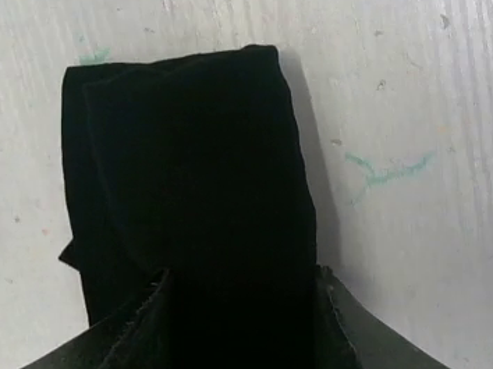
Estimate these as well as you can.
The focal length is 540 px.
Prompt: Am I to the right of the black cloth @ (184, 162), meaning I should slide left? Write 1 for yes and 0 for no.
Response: 1

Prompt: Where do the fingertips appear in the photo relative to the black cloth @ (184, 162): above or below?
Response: Below.

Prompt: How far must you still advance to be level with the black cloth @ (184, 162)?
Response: 1.4 cm.

